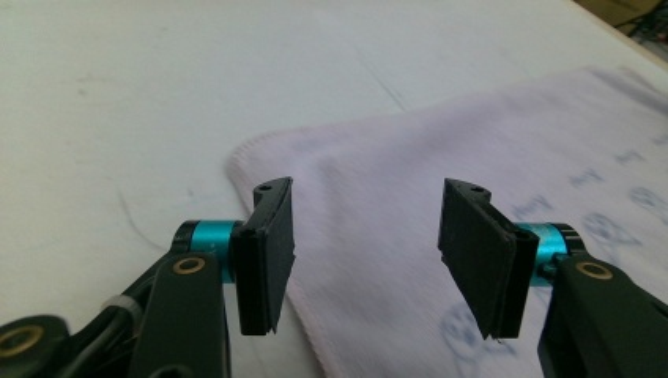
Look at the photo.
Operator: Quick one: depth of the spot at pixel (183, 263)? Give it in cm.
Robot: 6.7
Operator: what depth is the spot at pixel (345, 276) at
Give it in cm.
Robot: 12.8
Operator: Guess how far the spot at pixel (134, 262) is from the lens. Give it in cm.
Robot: 11.3
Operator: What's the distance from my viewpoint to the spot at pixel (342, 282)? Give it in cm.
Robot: 12.6
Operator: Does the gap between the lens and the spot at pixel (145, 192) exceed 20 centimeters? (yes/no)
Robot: No
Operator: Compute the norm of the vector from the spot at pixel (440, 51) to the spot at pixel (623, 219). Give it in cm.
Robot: 15.7
